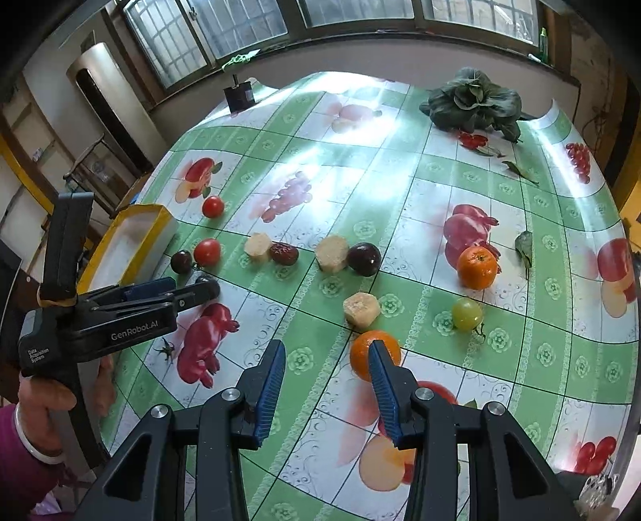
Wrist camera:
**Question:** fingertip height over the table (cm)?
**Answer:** 6.1

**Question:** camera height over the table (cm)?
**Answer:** 18.9

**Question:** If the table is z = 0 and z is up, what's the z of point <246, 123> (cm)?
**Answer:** 4.6

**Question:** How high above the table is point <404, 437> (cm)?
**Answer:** 10.8

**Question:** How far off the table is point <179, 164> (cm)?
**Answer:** 4.0

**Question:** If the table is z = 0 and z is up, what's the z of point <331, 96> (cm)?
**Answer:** 3.6

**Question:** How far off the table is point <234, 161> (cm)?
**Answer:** 1.7

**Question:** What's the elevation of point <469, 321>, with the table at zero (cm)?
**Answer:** 1.8

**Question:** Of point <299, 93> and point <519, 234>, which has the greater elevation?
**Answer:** point <299, 93>

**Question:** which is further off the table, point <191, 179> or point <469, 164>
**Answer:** point <191, 179>

